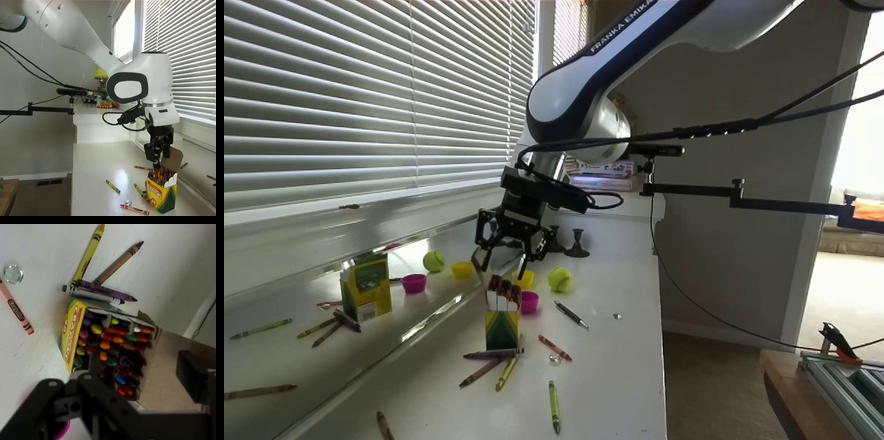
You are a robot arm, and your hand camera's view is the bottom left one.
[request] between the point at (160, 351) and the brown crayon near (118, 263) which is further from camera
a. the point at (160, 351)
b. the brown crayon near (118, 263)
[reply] b
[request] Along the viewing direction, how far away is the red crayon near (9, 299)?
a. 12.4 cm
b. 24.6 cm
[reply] b
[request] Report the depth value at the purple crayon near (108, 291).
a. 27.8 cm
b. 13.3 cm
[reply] a
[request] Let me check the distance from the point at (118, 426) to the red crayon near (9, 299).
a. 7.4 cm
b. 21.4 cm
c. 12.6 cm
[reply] b
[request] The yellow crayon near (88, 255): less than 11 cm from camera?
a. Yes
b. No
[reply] b
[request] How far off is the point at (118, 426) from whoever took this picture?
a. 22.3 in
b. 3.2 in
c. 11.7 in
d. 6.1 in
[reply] b
